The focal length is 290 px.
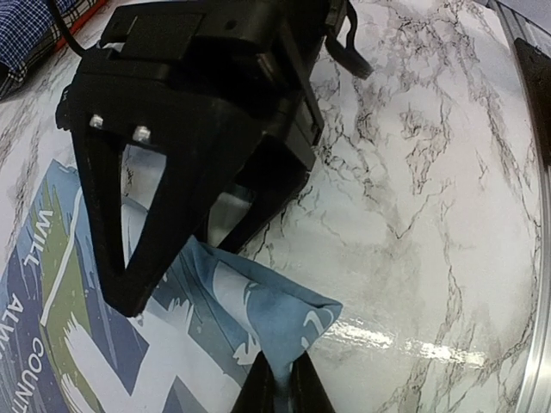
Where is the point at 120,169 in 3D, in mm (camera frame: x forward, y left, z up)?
(90, 56, 15)

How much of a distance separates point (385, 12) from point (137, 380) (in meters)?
0.367

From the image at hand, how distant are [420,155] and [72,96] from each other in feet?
0.638

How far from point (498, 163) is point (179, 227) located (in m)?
0.226

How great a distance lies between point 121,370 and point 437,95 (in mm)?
293

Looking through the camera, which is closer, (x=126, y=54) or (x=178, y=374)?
(x=126, y=54)

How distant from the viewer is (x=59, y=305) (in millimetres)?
145

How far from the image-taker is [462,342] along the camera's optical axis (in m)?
0.141

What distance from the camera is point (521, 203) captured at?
0.170m

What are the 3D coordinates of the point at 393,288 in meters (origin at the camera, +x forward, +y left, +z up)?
(0.152, -0.063, -0.043)

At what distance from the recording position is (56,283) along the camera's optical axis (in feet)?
0.490

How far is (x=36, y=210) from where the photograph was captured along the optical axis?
6.50 inches

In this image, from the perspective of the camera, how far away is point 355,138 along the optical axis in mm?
183

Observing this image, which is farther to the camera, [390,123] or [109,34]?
[390,123]

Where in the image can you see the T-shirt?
(284, 318)

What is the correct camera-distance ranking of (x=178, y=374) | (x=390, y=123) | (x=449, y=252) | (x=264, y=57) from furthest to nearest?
(x=390, y=123), (x=449, y=252), (x=178, y=374), (x=264, y=57)

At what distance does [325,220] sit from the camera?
0.165 meters

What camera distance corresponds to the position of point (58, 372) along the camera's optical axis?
130 millimetres
